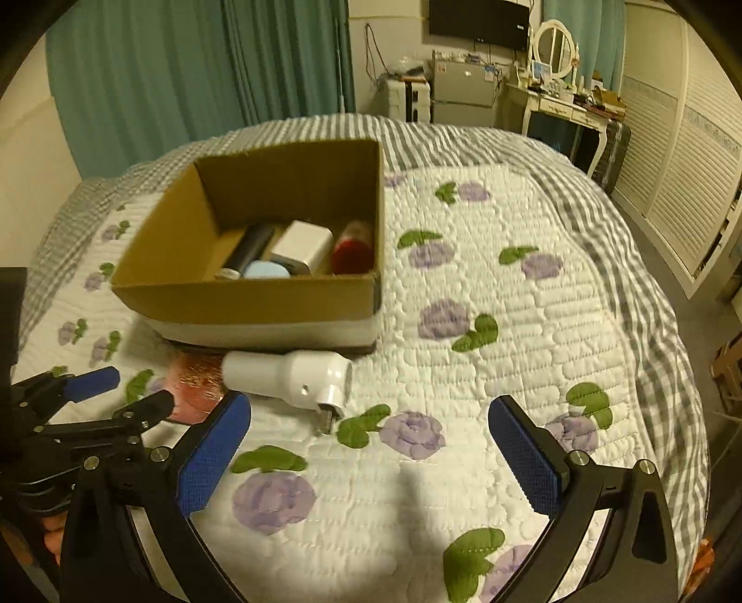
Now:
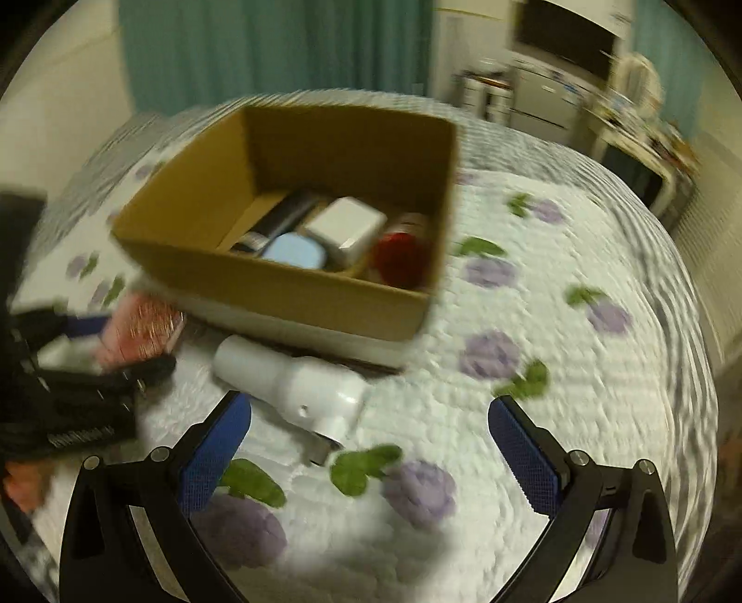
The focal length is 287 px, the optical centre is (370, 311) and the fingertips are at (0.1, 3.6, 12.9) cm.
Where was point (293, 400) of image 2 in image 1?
[294, 384]
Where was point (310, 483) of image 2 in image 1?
[323, 448]
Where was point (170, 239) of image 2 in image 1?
[158, 284]
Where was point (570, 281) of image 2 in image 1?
[501, 245]
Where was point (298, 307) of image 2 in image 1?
[278, 310]
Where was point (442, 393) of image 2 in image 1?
[411, 357]
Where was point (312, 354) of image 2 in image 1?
[300, 348]
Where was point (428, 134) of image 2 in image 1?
[355, 154]
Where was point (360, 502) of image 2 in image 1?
[367, 451]
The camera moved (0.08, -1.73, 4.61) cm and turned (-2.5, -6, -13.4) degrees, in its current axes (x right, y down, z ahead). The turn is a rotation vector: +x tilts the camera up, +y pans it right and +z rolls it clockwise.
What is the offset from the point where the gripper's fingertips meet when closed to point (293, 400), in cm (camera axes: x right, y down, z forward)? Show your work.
Same point in image 1: (294, 384)
Lens distortion: small
Corrected for the turn = (294, 384) rotated by (2.5, 6, 13.4) degrees = (313, 354)
Parallax in y = 354 - 400 = -46 px
Pixels from centre = 354 - 311 = 43 px
Depth = (focal length * move down - pixels from centre * move ahead) / parallax = (287 * (-1.73) - 43 * 4.61) / (-46) = (-496.51 - 198.23) / (-46) = -694.74 / (-46) = 15.1 cm
Right of the camera ≈ -4.3 cm
Down from the camera ≈ 5.0 cm
Offset = (right, down, depth) - fingertips = (-4.3, 5.0, 15.1) - (0.1, 3.6, 12.9) = (-4.4, 1.4, 2.2) cm
Would the fingertips close on that exact spot? no
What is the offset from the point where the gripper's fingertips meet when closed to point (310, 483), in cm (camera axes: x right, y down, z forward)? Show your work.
Same point in image 1: (323, 448)
Lens distortion: too large to triangulate
Estimated depth ≈ 13.1 cm
Right of the camera ≈ -3.2 cm
Down from the camera ≈ 9.2 cm
Offset = (right, down, depth) - fingertips = (-3.2, 9.2, 13.1) - (0.1, 3.6, 12.9) = (-3.3, 5.6, 0.2) cm
Would the fingertips close on that exact spot? no
